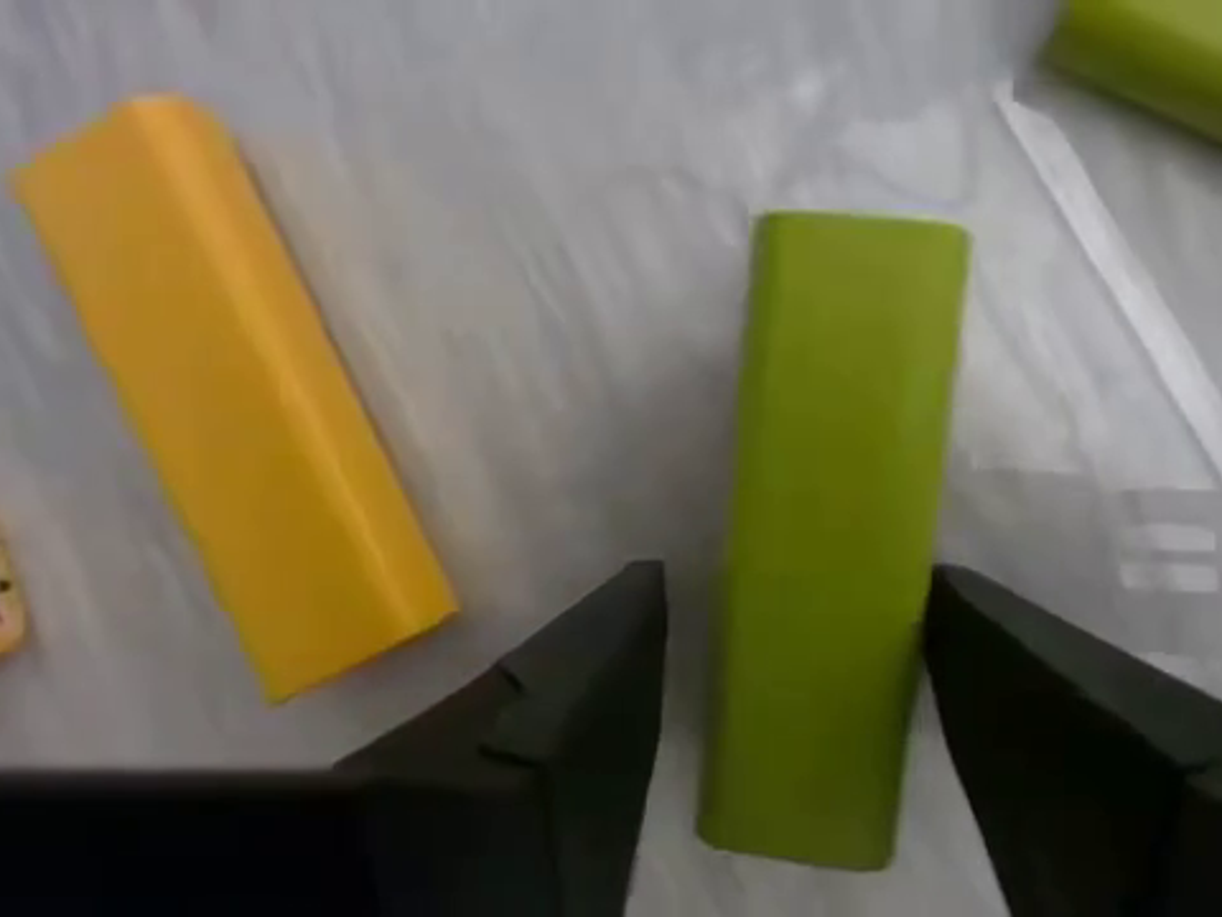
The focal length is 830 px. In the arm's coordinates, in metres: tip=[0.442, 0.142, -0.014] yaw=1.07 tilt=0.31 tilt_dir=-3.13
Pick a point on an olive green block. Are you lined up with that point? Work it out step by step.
Olive green block: at (831, 510)
Going straight down, the gripper lands at: (802, 601)
Offset right in the picture ~ 0.004 m
Offset up in the picture ~ 0.016 m
Picture right, in the arm's axes = (cos(yaw), sin(yaw)) = (cos(1.07), sin(1.07)) = (0.480, 0.877)
Picture up, in the arm's axes = (-sin(yaw), cos(yaw)) = (-0.877, 0.480)
Move = offset right * picture right + offset up * picture up = 0.004 * (0.480, 0.877) + 0.016 * (-0.877, 0.480) = (-0.012, 0.011) m
Goal = tip + move = (0.442, 0.142) + (-0.012, 0.011) = (0.430, 0.153) m
Distance to move = sqrt((-0.012)**2 + 0.011**2) = 0.016 m
Lined up (within 0.02 m)? 0.016 < 0.02, so yes
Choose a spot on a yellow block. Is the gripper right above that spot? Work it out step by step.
Yellow block: at (232, 383)
Going straight down, the gripper lands at: (802, 601)
Offset right in the picture ~ -0.065 m
Offset up in the picture ~ 0.028 m
Picture right, in the arm's axes = (cos(yaw), sin(yaw)) = (cos(1.07), sin(1.07)) = (0.480, 0.877)
Picture up, in the arm's axes = (-sin(yaw), cos(yaw)) = (-0.877, 0.480)
Move = offset right * picture right + offset up * picture up = -0.065 * (0.480, 0.877) + 0.028 * (-0.877, 0.480) = (-0.056, -0.044) m
Goal = tip + move = (0.442, 0.142) + (-0.056, -0.044) = (0.386, 0.098) m
Distance to move = sqrt((-0.056)**2 + (-0.044)**2) = 0.071 m
Lined up (within 0.02 m)? 0.071 >= 0.02, so no
